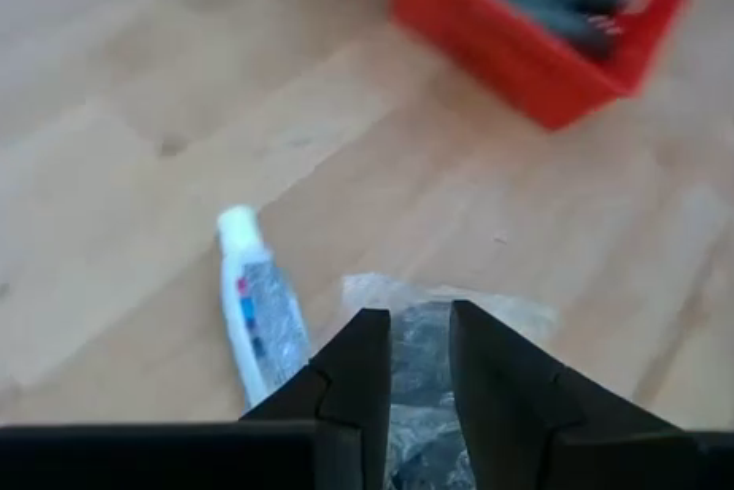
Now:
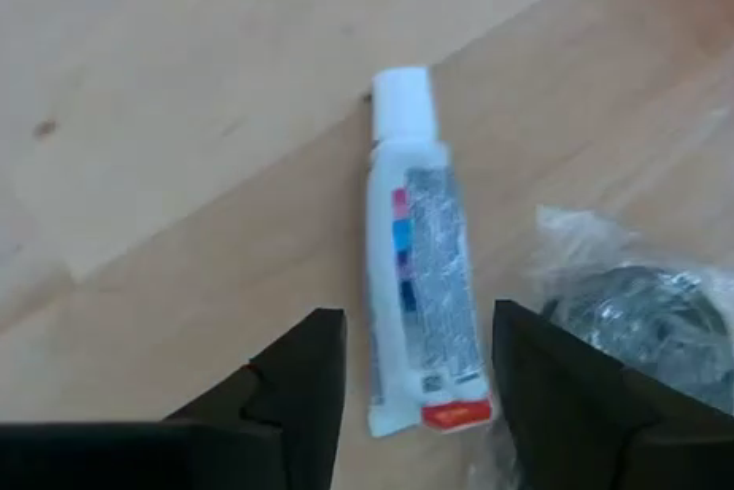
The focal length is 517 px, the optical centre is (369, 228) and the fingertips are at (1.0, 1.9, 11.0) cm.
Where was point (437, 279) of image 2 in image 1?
[279, 335]
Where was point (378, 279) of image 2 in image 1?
[237, 341]
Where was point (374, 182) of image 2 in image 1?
[224, 278]
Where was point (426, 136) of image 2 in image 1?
[254, 244]
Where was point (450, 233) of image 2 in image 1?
[282, 304]
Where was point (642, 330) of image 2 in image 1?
[434, 345]
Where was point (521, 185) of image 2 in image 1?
[337, 270]
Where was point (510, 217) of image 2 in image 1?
[332, 291]
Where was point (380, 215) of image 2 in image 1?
[231, 297]
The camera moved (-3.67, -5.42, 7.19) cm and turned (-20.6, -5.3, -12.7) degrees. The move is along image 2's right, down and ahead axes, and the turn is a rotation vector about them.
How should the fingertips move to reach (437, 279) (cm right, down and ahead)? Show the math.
Match in image 1: (279, 335)
Lens distortion: small
With the camera's turn undone = (279, 335) rotated by (20.6, 5.3, 12.7) degrees = (328, 131)
Disparity in y = 131 − 279 = -148 px
Pixels from centre = 131 − 228 = -97 px
Depth = (focal length × move down − pixels from centre × move ahead) ÷ disparity = (517 × (-5.42) − (-97) × 7.19) ÷ (-148) = (-2802.14 − (-697.43)) ÷ (-148) = -2104.71 ÷ (-148) = 14.2 cm
Right of the camera = (x − centre x) × depth ÷ focal length = (437 − 369) × 14.2 ÷ 517 = 1.9 cm
Down from the camera = (y − centre y) × depth ÷ focal length = (279 − 228) × 14.2 ÷ 517 = 1.4 cm
From the fingertips = (right, down, depth) − fingertips = (1.9, 1.4, 14.2) − (1.0, 1.9, 11.0) = (0.9, -0.5, 3.2) cm
Between the fingers? no
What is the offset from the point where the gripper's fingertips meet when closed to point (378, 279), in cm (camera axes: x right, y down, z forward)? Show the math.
Match in image 1: (237, 341)
Lens distortion: small
With the camera's turn undone = (237, 341) rotated by (20.6, 5.3, 12.7) degrees = (287, 128)
Disparity in y = 128 − 279 = -151 px
Pixels from centre = 128 − 228 = -100 px
Depth = (focal length × move down − pixels from centre × move ahead) ÷ disparity = (517 × (-5.42) − (-100) × 7.19) ÷ (-151) = (-2802.14 − (-719)) ÷ (-151) = -2083.14 ÷ (-151) = 13.8 cm
Right of the camera = (x − centre x) × depth ÷ focal length = (378 − 369) × 13.8 ÷ 517 = 0.2 cm
Down from the camera = (y − centre y) × depth ÷ focal length = (279 − 228) × 13.8 ÷ 517 = 1.4 cm
From the fingertips = (right, down, depth) − fingertips = (0.2, 1.4, 13.8) − (1.0, 1.9, 11.0) = (-0.8, -0.5, 2.8) cm
Between the fingers? no
